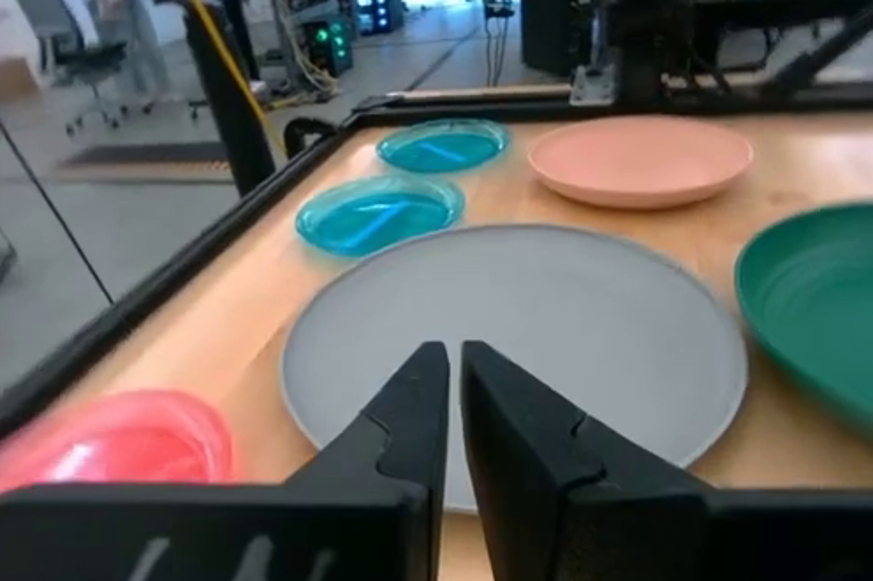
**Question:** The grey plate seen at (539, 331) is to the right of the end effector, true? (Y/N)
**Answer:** Y.

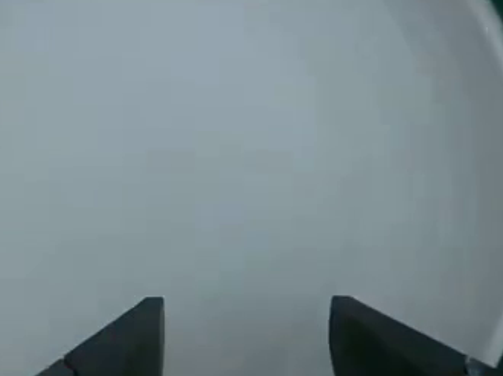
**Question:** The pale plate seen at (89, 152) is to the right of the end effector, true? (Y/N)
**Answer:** N.

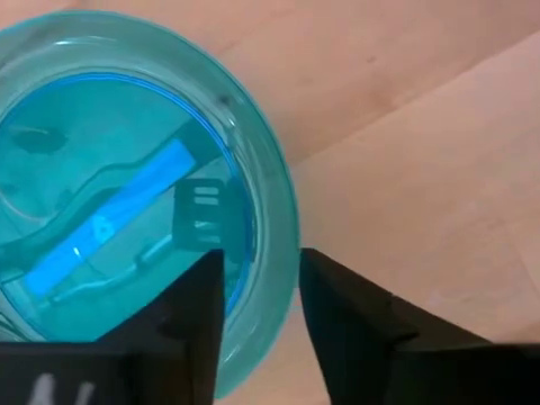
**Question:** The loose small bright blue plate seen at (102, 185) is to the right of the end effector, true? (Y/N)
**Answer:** N.

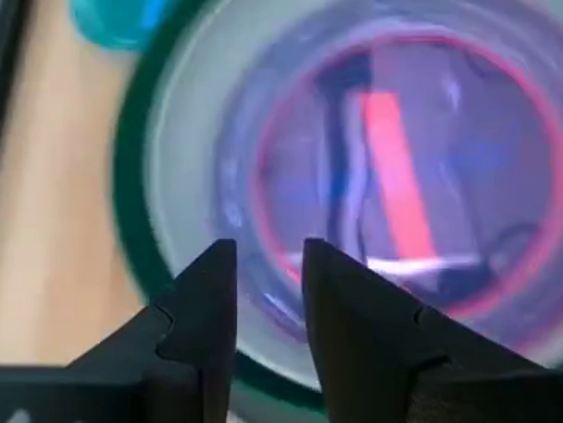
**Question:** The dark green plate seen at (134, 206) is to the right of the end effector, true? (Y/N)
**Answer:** N.

